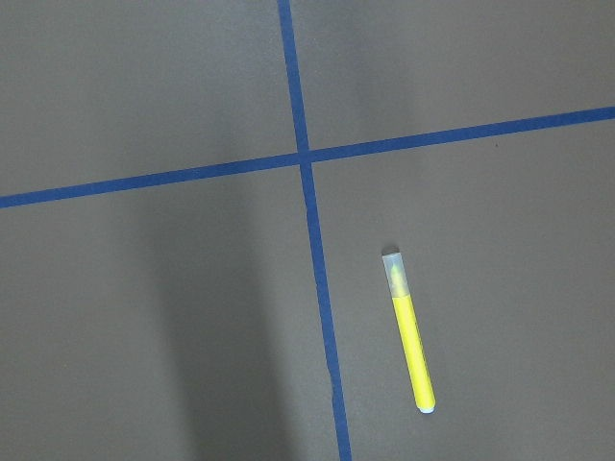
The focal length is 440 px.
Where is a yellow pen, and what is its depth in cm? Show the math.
Pixel: (394, 264)
Endpoints: (390, 253), (428, 413)
Span in the image = √((428 - 390)² + (413 - 253)²) = 164 px
Actual span ≈ 13.5 cm
Distance from the camera = focal length · actual span / span in the image = 440 · 13.5 / 164 = 36.2 cm
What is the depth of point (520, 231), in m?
0.370
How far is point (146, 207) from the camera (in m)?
0.382
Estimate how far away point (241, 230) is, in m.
0.379
